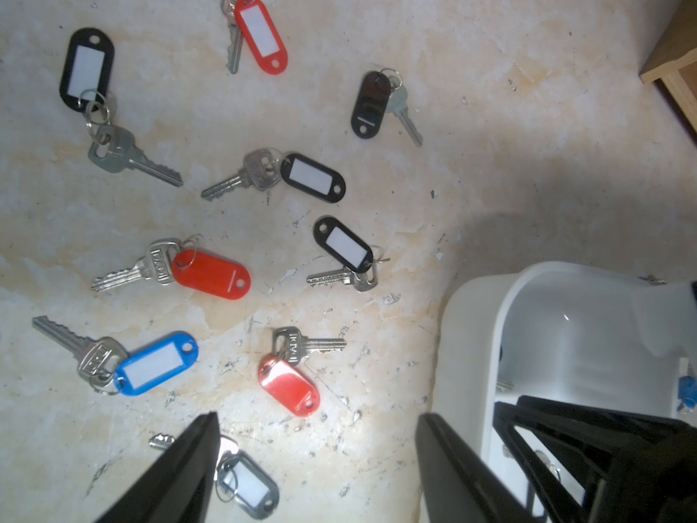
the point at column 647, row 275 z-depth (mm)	317
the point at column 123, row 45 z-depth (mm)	170
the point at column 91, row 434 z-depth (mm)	159
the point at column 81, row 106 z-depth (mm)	160
